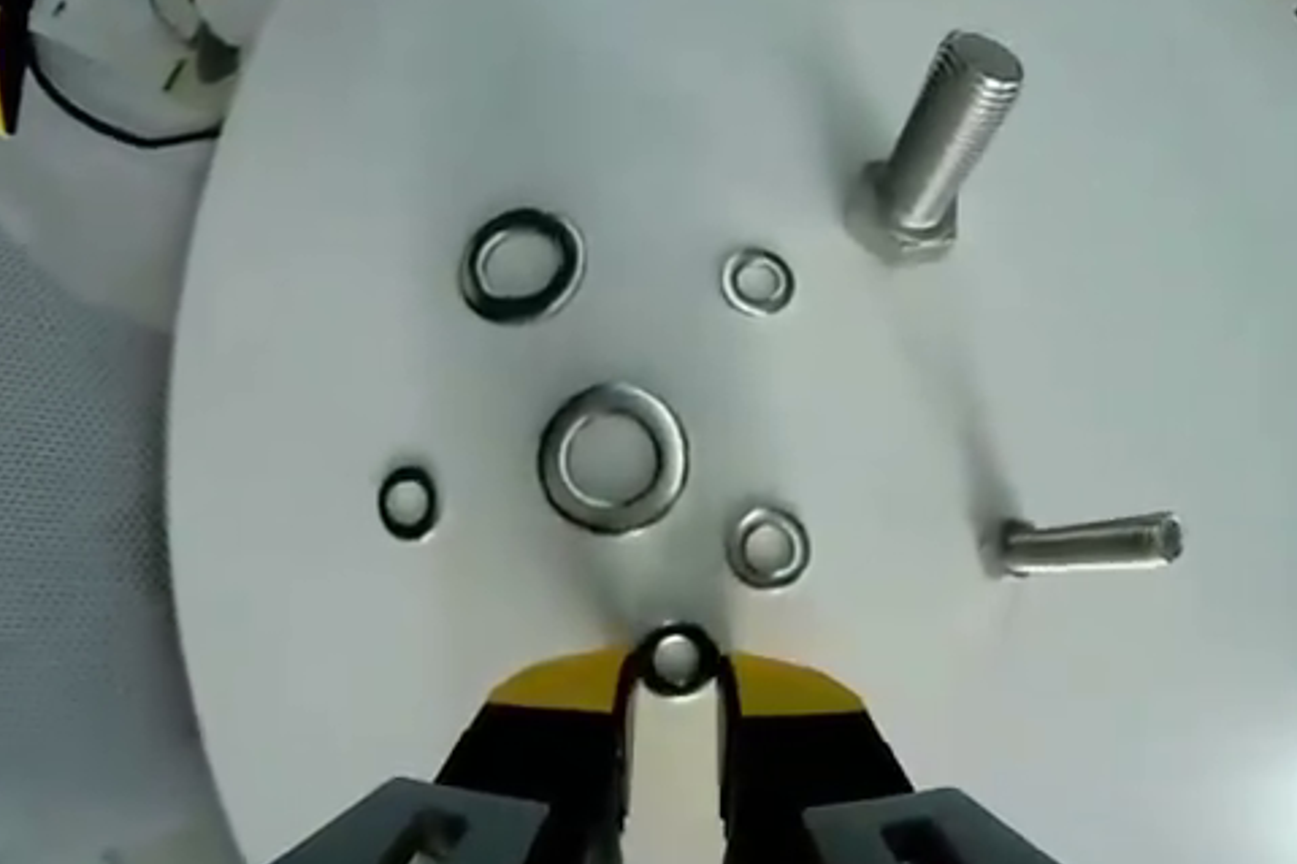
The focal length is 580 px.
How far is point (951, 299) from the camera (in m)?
0.143
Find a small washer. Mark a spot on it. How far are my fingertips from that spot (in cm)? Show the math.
Where the fingertips would meet: at (674, 666), depth ≈ 12.5 cm
Small washer: at (745, 261), depth ≈ 14.8 cm
Ahead = object depth - fingertip depth = 14.8 - 12.5 = 2.3 cm
Right of the fingertips ≈ 2.0 cm
Down from the fingertips ≈ -10.0 cm
Total distance = sqrt(ahead^2 + right^2 + down^2) = sqrt(2.3^2 + 2.0^2 + (-10.0)^2) = 10.5 cm
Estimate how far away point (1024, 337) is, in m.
0.139
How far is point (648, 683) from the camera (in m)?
0.120
